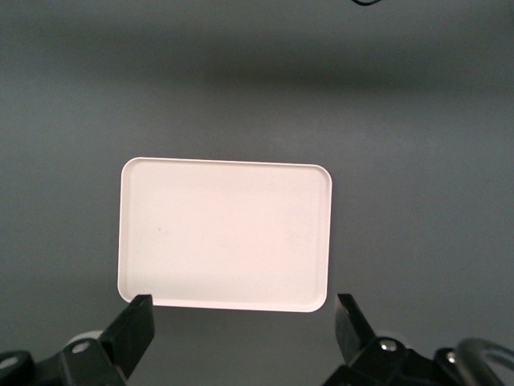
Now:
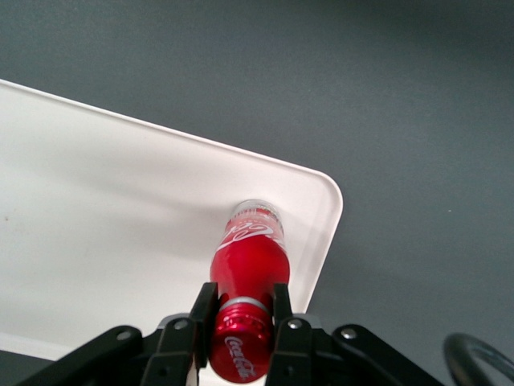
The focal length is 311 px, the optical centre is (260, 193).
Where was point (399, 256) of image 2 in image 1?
[369, 203]
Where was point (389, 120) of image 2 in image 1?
[338, 133]
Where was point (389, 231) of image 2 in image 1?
[358, 190]
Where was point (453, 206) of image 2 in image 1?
[389, 168]
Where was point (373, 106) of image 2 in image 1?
[329, 128]
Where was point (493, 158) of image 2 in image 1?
[401, 138]
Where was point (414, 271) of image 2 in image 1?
[381, 210]
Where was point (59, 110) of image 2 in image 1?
[177, 168]
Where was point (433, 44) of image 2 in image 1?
[348, 93]
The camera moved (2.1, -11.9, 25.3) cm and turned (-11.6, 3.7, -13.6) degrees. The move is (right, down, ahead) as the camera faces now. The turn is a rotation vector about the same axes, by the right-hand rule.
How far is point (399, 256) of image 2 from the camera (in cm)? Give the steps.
Same point in image 1: (369, 203)
Lens distortion: small
With the camera's turn undone = (369, 203) rotated by (11.6, -3.7, 13.6) degrees = (350, 163)
Parallax in y = 163 - 256 = -93 px
Pixels from centre = 163 - 193 = -30 px
Depth = (focal length · move down - pixels from centre · move ahead) / parallax = (311 · (-11.9) - (-30) · 25.3) / (-93) = (-3700.9 - (-759)) / (-93) = -2941.9 / (-93) = 31.6 cm
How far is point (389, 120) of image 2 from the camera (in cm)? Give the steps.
Same point in image 1: (338, 133)
Lens distortion: small
With the camera's turn undone = (338, 133) rotated by (11.6, -3.7, 13.6) degrees = (341, 85)
Parallax in x = 341 - 389 = -48 px
Pixels from centre = 341 - 260 = 81 px
Depth = (focal length · move right - pixels from centre · move ahead) / parallax = (311 · 2.1 - 81 · 25.3) / (-48) = (653.1 - 2049.3) / (-48) = -1396.2 / (-48) = 29.1 cm
